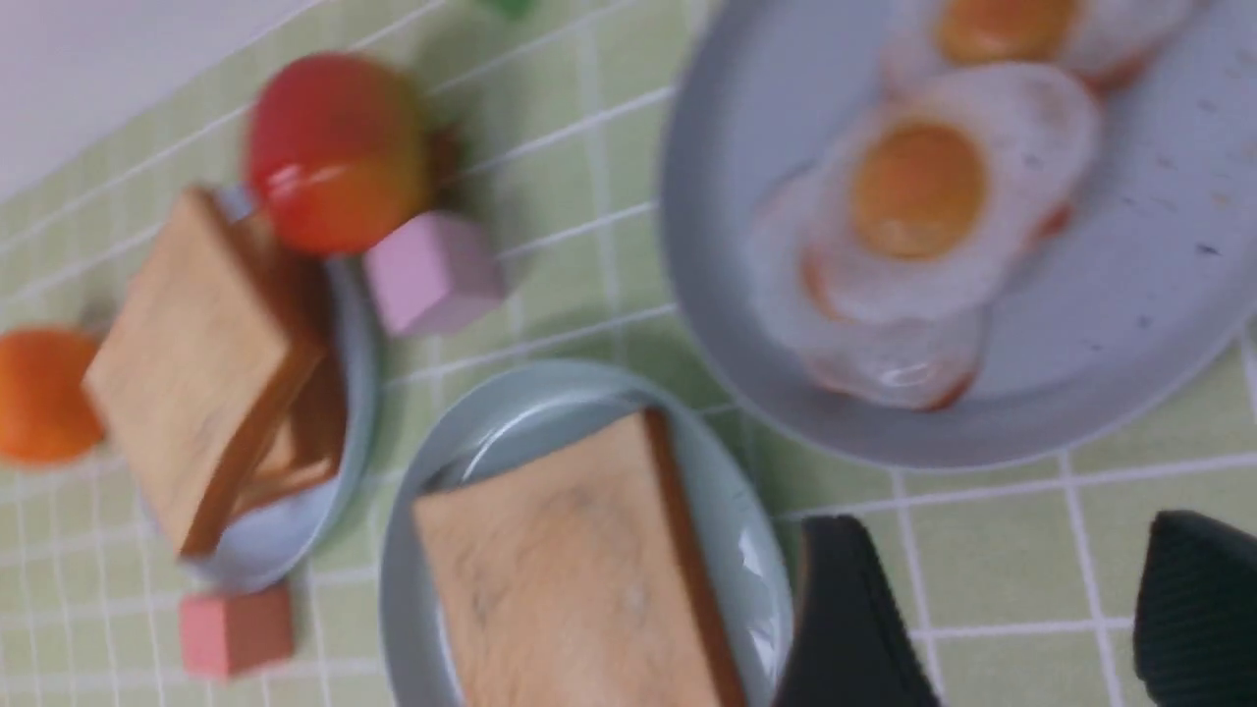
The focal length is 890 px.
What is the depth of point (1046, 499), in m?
0.26
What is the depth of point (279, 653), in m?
0.43
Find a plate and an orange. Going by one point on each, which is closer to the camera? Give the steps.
Plate: pixel (1123, 310), depth ≈ 24.4 cm
Orange: pixel (50, 423), depth ≈ 48.7 cm
Compare the depths: 24.4 < 48.7
Answer: plate
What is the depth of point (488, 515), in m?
0.34
